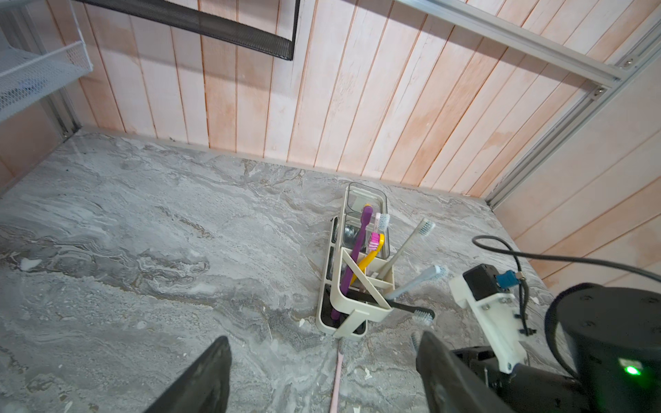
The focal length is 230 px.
Relative to my fingertips, how far to the side is the yellow brush? Report lengths in mm. Positive means left.
-61
Given the gripper's current pointing direction, how far ahead of the fingertips is the yellow brush? Report lengths in mm.
153
